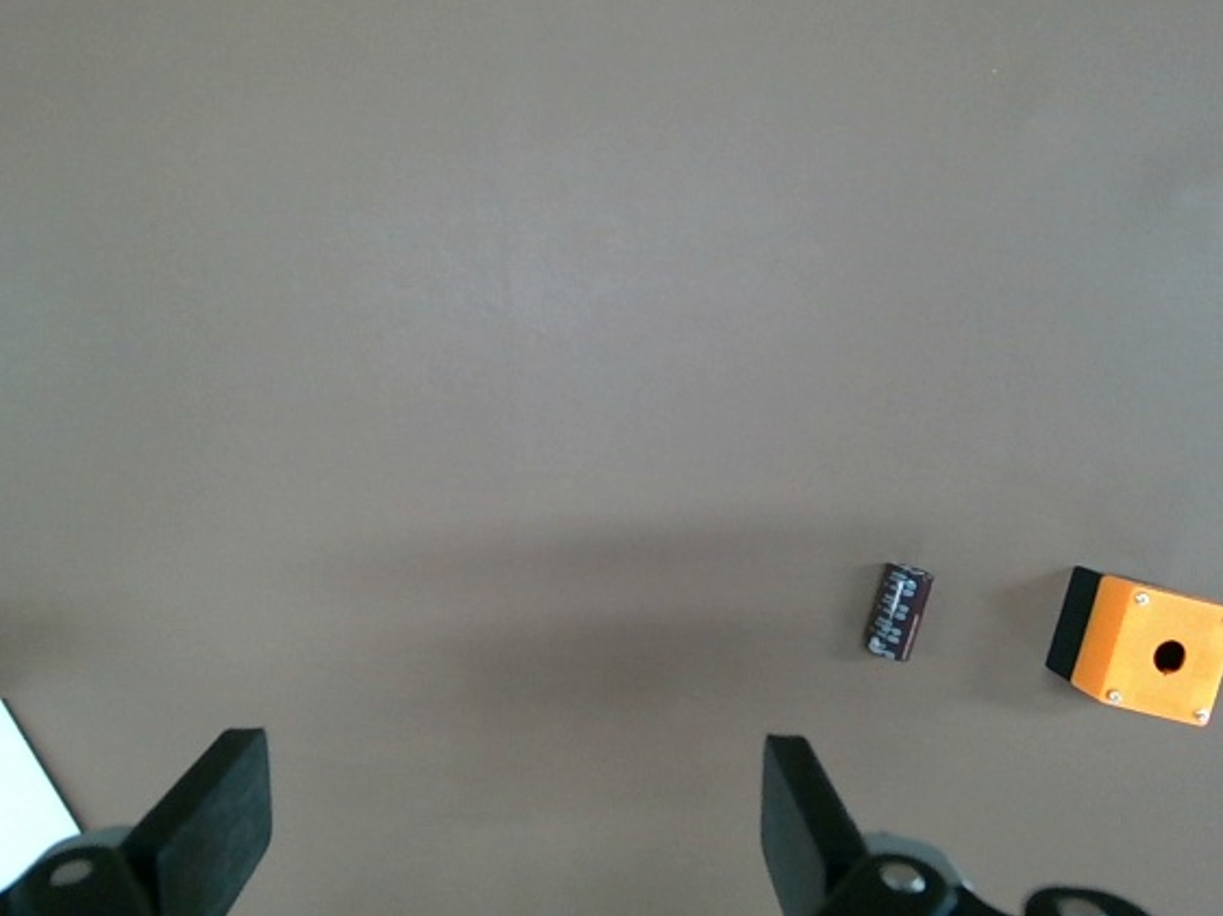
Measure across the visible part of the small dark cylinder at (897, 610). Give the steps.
Physical size: about 6.3 cm
Edges: (884, 656), (910, 566)
Size in the image = sqrt((910 - 884)^2 + (656 - 566)^2) = 94 px
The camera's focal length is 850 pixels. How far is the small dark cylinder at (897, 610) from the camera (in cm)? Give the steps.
Distance from the camera = focal length * physical size / size in the image = 850 * 6.3 / 94 = 57.0 cm
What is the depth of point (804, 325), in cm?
56.9
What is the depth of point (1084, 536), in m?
0.583
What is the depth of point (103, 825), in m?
0.602
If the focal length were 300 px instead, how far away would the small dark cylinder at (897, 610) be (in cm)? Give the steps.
Distance from the camera = focal length * physical size / size in the image = 300 * 6.3 / 94 = 20.1 cm
